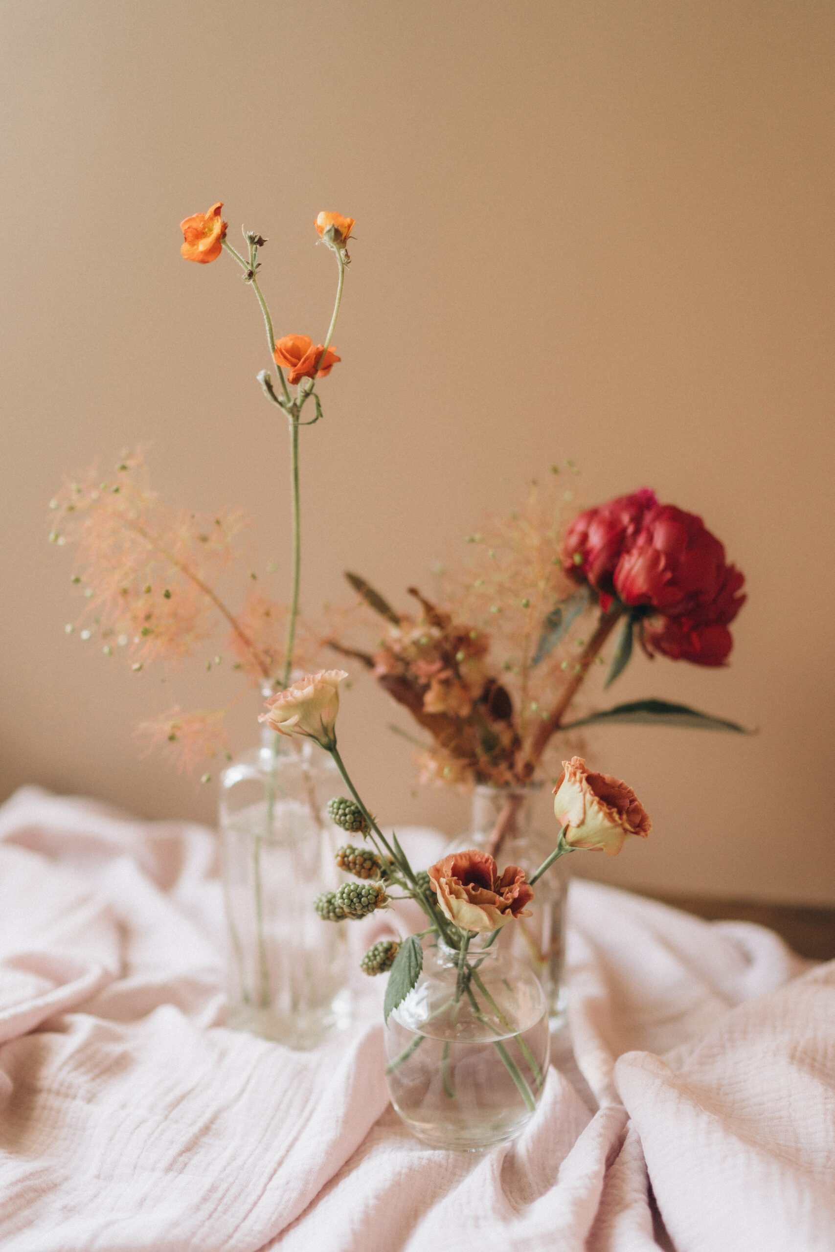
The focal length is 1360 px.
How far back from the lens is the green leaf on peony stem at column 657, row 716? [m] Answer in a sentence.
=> The estimated depth of the green leaf on peony stem at column 657, row 716 from the camera is 0.736m.
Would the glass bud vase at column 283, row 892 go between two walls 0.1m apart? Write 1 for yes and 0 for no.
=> 1
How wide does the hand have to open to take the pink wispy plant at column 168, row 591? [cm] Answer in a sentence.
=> The real-world width of the pink wispy plant at column 168, row 591 is close to 9.9cm.
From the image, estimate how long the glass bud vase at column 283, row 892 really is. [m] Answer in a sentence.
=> The true length of the glass bud vase at column 283, row 892, not its pixel size, is 0.178m.
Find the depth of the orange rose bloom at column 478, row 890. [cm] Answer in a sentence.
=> The orange rose bloom at column 478, row 890 lies at roughly 57.0cm from the camera.
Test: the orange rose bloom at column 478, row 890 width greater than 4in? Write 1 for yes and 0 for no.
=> 0
